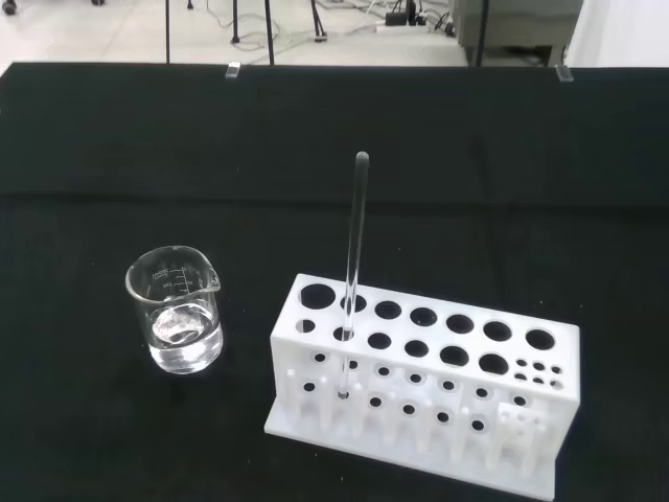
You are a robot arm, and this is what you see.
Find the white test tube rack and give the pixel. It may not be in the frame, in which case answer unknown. (419, 387)
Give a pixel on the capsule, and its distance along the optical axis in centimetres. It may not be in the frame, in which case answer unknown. unknown
